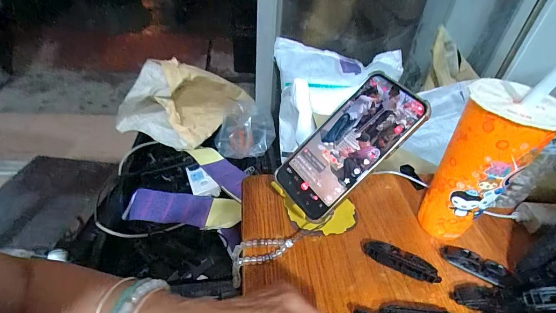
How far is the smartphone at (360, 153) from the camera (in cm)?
33.1
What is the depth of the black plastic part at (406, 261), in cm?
34.2
